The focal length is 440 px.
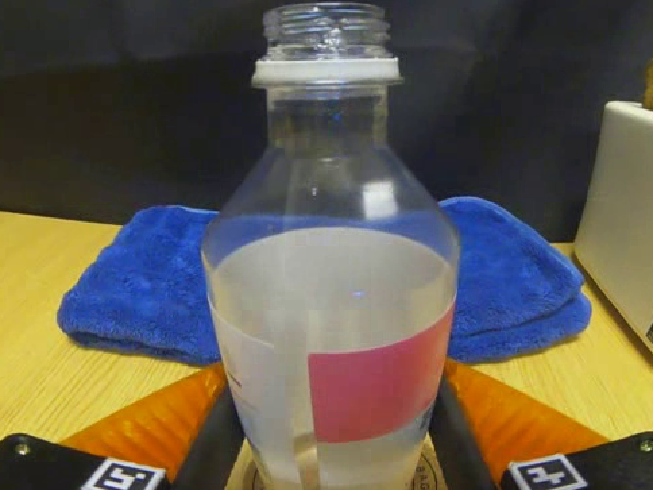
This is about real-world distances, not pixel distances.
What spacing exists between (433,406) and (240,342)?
0.07 metres

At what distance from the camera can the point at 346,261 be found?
8.6 centimetres

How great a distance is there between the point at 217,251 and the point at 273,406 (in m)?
0.05

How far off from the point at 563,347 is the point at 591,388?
0.04 metres

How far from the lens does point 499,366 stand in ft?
0.79

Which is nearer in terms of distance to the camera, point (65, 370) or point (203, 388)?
point (203, 388)

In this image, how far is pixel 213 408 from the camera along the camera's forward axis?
116mm

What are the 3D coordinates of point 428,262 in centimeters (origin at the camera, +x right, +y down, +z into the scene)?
(2.2, 0.5, 9.2)

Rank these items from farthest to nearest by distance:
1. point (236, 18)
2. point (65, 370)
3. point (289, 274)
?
point (236, 18) → point (65, 370) → point (289, 274)

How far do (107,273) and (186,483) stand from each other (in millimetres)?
220

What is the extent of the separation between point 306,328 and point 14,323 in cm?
28.3

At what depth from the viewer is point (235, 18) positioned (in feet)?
0.95

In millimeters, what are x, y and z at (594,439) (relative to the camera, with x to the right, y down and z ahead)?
(68, 61, 84)

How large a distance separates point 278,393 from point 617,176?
12.19 inches

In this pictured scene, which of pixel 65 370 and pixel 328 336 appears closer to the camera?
pixel 328 336

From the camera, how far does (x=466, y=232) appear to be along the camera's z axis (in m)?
0.32

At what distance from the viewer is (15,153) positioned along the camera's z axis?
362mm

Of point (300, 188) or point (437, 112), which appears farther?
point (437, 112)

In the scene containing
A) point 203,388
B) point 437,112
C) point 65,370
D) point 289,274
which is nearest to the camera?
point 289,274

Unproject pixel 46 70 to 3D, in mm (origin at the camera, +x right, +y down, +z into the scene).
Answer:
(-270, -175, 310)

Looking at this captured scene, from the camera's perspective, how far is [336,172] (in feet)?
0.30

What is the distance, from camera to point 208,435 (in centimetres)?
10.2

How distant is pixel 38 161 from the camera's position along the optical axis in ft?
1.21
